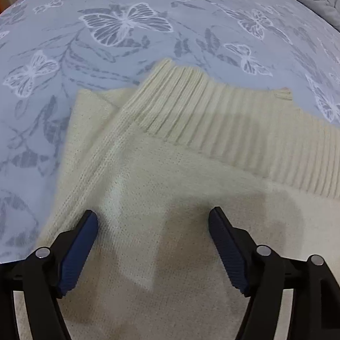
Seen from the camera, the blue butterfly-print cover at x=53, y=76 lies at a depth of 7 inches.
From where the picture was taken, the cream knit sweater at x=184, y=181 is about 5 inches away.
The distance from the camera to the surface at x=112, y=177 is 5 inches.
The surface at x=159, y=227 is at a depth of 5 inches.
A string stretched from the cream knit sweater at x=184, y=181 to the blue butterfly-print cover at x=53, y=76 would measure 7 inches.
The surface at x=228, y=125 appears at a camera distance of 6 inches.
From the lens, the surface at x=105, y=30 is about 8 inches away.
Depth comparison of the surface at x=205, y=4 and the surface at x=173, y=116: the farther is the surface at x=205, y=4.
